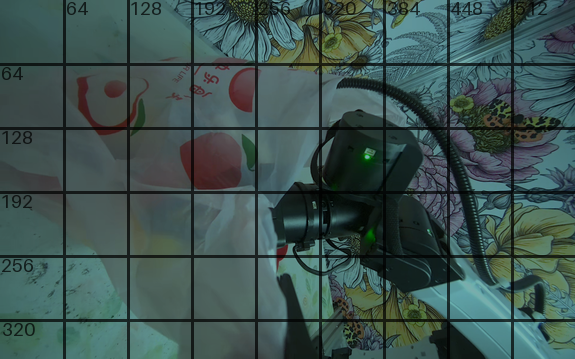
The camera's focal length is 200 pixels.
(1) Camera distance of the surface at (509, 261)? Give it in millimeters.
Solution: About 567 millimetres
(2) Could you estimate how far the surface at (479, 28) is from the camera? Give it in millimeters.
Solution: About 612 millimetres
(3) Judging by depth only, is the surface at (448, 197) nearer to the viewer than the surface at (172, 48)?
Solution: Nope
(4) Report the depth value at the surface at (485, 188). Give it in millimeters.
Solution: About 621 millimetres
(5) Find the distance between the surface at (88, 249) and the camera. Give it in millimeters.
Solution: About 238 millimetres
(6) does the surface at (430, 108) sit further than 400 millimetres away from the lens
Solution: Yep
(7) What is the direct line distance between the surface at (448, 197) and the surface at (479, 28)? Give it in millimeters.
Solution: About 493 millimetres
